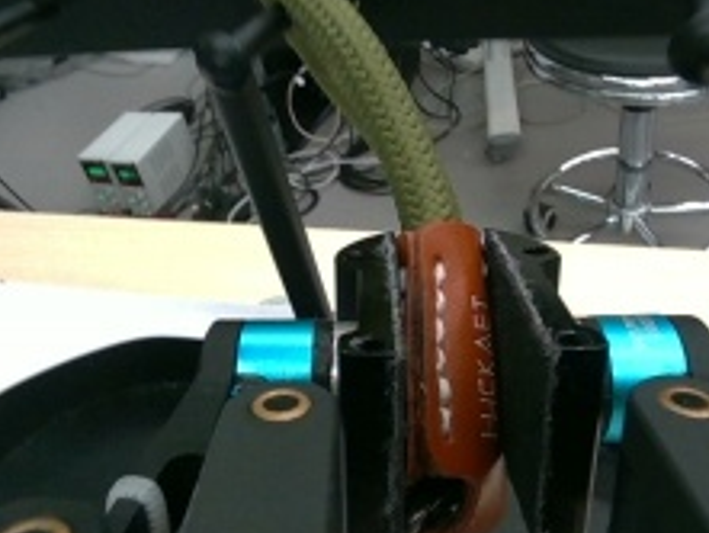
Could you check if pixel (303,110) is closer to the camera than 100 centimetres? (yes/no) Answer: No.
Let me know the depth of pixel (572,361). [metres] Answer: It's about 0.071 metres away.
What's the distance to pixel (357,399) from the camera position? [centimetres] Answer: Pixel (357,399) sits about 7.5 centimetres away.
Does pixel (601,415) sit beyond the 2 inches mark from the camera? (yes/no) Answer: Yes.
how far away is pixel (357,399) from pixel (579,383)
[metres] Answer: About 0.023 metres, straight-line.
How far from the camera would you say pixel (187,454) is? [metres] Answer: The depth is 0.070 metres.
